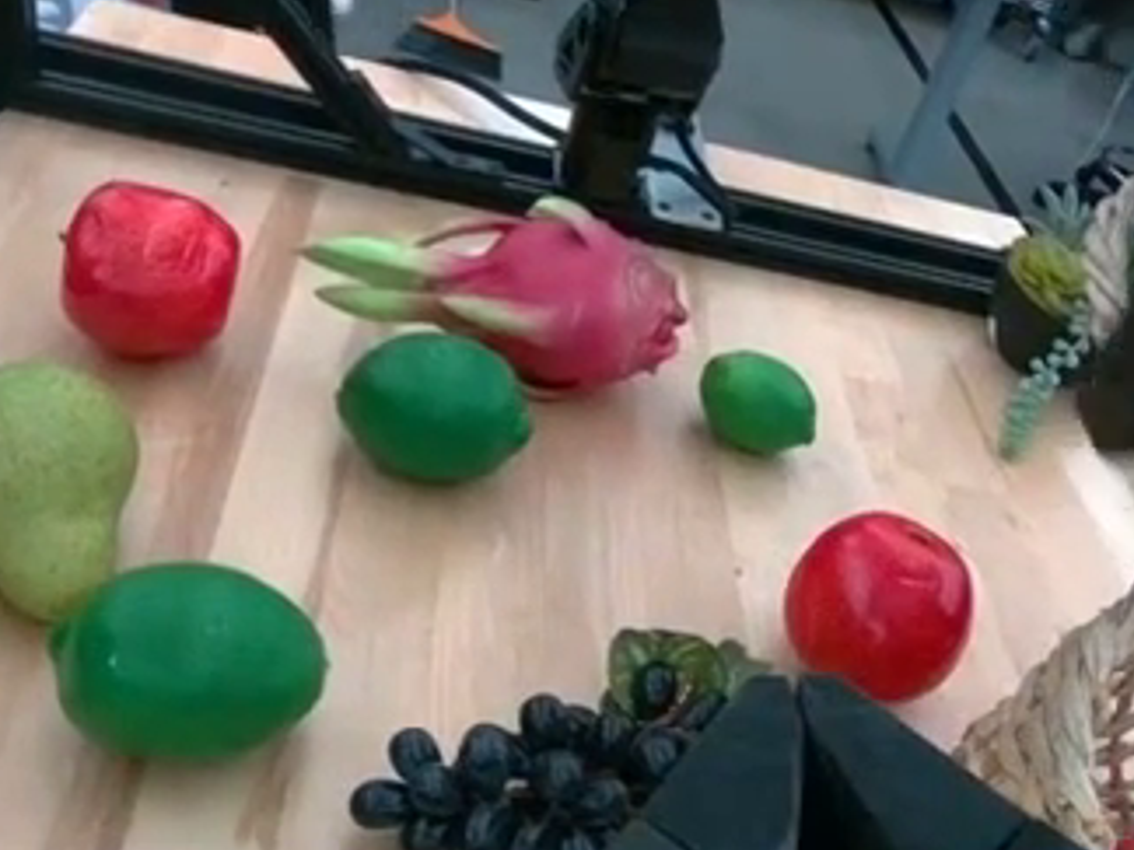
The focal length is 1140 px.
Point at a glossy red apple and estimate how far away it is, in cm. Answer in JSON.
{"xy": [880, 582], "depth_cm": 46.6}
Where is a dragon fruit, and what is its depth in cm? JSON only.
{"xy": [561, 295], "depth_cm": 55.0}
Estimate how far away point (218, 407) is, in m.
0.525
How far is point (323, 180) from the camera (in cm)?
69.5
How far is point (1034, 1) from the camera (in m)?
4.102
